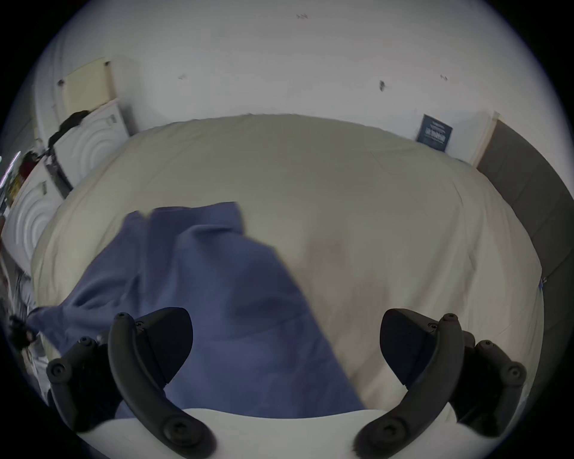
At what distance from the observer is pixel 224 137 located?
17.11 inches

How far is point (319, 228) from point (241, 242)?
0.097 m

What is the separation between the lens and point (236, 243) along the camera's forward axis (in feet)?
0.627

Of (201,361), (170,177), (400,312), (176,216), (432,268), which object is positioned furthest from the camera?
(170,177)

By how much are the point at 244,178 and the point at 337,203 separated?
163 mm

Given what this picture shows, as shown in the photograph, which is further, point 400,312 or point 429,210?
point 429,210

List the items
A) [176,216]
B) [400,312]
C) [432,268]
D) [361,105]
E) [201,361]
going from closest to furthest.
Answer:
[400,312] → [201,361] → [432,268] → [176,216] → [361,105]

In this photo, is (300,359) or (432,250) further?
(432,250)

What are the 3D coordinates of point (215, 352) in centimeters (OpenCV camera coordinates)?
(-6.7, 11.4, 12.1)

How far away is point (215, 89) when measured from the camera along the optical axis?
607 millimetres

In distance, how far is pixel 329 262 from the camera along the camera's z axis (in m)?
0.182

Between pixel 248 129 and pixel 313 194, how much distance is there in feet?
1.230

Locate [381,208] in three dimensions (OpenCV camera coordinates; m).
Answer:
(0.145, -0.033, 0.234)

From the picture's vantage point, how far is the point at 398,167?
0.322 m

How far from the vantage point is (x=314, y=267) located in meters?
0.178

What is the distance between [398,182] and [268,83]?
2.260 feet

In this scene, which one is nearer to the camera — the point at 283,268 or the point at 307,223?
the point at 283,268

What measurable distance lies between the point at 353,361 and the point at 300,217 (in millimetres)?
178

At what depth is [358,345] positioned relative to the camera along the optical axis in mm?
126

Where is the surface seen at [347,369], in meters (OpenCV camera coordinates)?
(0.054, 0.126, 0.112)

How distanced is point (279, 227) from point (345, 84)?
2.286 feet

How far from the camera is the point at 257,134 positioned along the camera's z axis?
43.5 centimetres

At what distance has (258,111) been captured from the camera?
67.5cm
